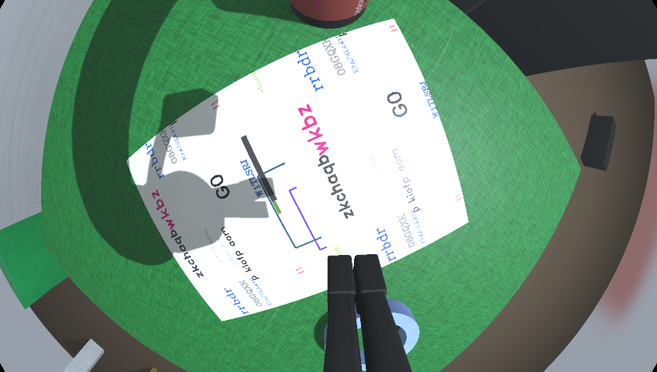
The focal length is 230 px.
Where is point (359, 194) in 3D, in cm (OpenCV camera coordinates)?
(2.7, 0.7, 19.6)

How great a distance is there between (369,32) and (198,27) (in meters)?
0.157

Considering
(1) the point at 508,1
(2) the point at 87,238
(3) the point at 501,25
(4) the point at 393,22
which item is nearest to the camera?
(4) the point at 393,22

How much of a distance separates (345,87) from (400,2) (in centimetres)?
10.4

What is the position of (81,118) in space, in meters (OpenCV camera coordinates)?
(-0.306, -0.083, 0.161)

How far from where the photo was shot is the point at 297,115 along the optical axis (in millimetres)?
180

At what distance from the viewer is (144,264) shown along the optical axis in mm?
203

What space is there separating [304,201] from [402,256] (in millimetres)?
109

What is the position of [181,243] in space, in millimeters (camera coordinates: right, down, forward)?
(-149, 59, 199)

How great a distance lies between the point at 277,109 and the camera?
0.178m

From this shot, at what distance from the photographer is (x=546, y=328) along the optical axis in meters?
1.209

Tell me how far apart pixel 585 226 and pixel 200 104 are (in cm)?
228.3

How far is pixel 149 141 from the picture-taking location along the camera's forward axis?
176 millimetres

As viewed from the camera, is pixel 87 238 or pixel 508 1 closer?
pixel 87 238

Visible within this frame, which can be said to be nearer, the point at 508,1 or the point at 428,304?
the point at 428,304

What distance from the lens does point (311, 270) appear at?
21.0 cm

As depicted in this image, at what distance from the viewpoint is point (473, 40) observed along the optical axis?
0.169 metres

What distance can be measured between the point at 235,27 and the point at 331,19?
0.280 feet

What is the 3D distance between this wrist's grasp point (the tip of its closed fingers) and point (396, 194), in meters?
0.125

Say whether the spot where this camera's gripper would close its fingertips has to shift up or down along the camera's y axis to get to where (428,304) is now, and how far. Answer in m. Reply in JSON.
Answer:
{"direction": "down", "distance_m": 0.106}

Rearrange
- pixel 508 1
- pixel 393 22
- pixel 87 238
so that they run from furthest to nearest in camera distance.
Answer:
pixel 508 1, pixel 87 238, pixel 393 22

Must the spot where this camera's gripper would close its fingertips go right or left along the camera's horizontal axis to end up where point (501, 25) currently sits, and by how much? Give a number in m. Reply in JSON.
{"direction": "right", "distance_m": 0.383}

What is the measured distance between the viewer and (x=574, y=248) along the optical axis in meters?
1.007

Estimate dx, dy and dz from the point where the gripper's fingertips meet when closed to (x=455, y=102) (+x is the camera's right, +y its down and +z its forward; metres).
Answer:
(0.108, -0.108, 0.097)

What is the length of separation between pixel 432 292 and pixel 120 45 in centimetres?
45.2

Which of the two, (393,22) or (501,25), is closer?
(393,22)

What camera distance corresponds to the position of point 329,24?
0.157 metres
